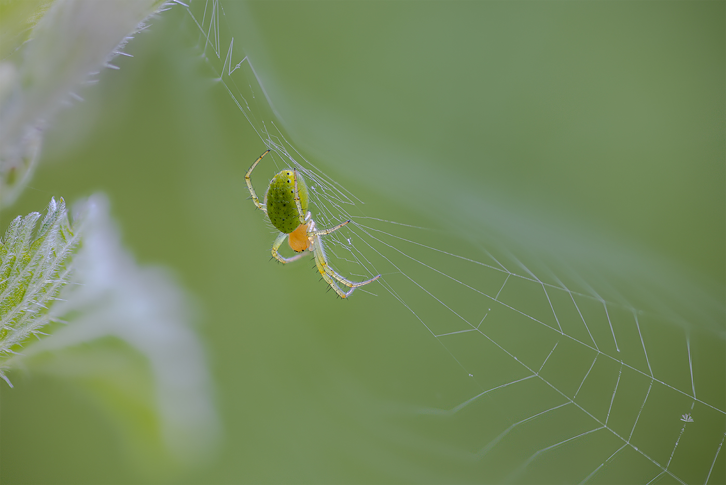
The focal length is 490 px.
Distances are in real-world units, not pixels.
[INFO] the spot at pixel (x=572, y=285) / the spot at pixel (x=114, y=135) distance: 4 centimeters
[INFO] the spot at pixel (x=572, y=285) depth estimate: 4 centimeters
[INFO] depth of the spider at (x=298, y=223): 3 centimeters
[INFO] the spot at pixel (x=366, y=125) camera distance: 4 centimeters
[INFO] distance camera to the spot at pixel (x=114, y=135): 4 centimeters
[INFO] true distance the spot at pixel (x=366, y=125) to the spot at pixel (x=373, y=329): 2 centimeters
